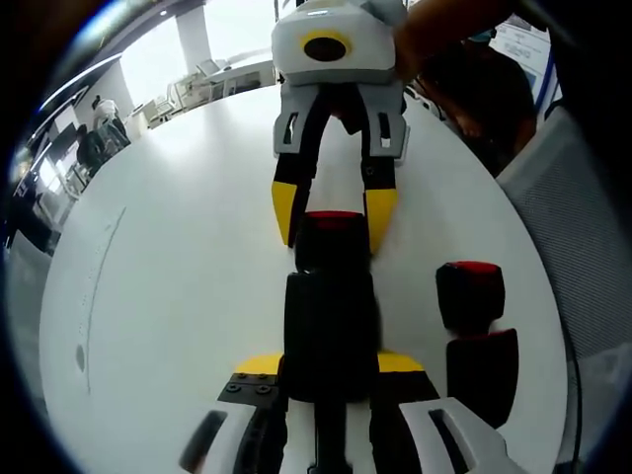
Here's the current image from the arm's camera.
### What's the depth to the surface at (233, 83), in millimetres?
Approximately 1303 mm.

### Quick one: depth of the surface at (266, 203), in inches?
Approximately 7.4 in.

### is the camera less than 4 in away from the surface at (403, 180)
No.

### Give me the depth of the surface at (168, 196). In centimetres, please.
Approximately 20.8 cm.

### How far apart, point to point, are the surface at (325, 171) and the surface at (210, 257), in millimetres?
Approximately 141 mm.

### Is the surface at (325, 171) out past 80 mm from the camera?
Yes.

